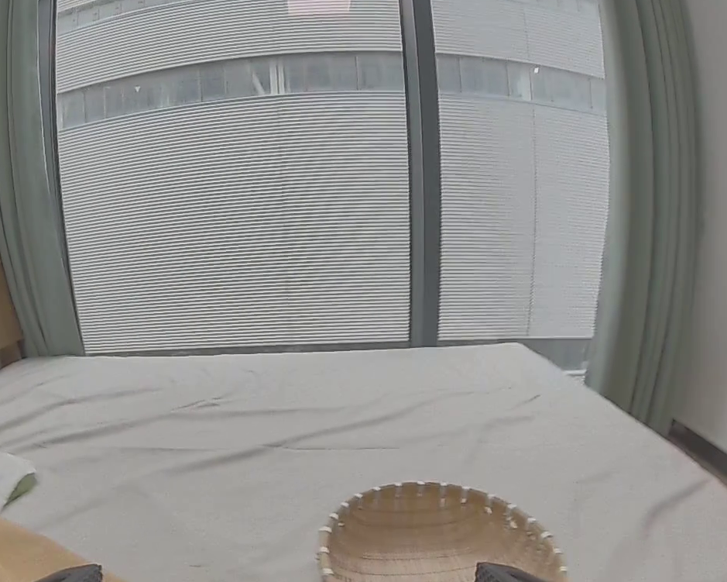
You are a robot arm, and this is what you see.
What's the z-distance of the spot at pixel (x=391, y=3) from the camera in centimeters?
141.6
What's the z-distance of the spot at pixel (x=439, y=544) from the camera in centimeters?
47.3
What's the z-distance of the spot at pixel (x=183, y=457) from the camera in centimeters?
66.2
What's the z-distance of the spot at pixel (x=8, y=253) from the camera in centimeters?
118.1
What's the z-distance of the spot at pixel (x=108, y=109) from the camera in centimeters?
132.5
